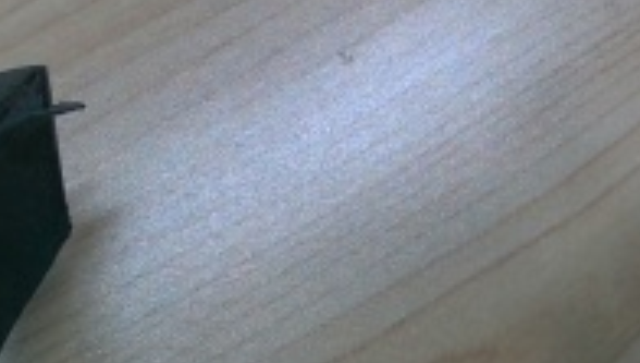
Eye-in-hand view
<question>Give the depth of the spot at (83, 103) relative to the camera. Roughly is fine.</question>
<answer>12 centimetres.</answer>
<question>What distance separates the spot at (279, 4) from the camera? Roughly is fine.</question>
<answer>13 centimetres.</answer>
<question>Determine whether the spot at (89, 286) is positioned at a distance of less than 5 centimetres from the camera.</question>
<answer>No.</answer>
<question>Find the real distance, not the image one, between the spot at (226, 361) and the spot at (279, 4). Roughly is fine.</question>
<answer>6 centimetres.</answer>
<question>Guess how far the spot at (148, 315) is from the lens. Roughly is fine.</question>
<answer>11 centimetres.</answer>
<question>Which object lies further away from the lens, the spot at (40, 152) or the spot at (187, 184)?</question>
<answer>The spot at (187, 184).</answer>
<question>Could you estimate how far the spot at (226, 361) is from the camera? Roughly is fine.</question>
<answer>10 centimetres.</answer>
